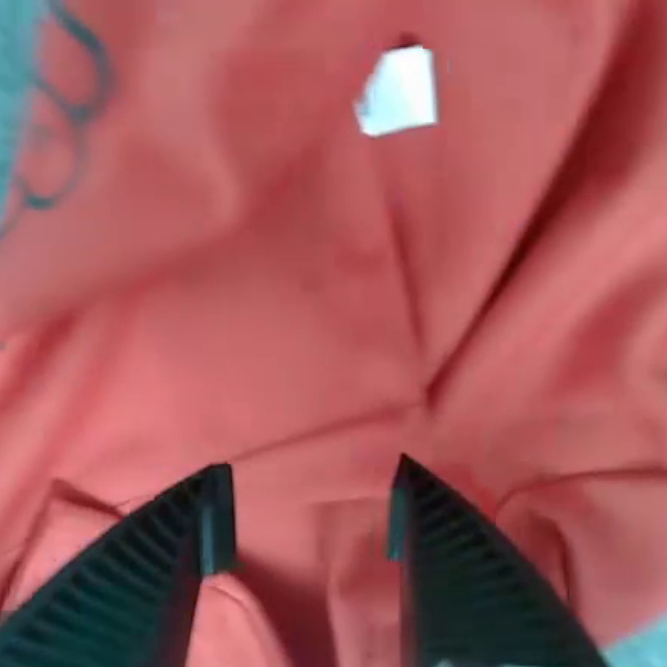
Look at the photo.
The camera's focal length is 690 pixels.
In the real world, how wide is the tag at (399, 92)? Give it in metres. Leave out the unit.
0.015
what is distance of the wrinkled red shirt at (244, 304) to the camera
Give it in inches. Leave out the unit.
6.3
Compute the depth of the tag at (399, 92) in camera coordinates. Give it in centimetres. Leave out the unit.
14.2
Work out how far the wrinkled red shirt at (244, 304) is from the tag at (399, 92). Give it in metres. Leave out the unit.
0.056
